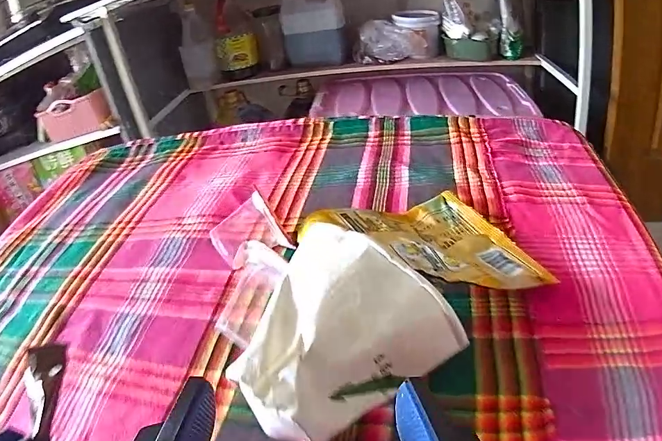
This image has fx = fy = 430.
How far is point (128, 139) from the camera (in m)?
0.92
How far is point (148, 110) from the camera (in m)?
0.93
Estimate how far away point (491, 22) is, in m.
0.86
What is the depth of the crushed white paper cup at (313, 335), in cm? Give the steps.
Actual size ≈ 8.2 cm
Opposite edges: (239, 388), (410, 268)
Size in the image = √((410 − 239)² + (388 − 268)²) = 209 px
Depth = focal length × actual size ÷ size in the image = 430 × 8.2 ÷ 209 = 16.9 cm
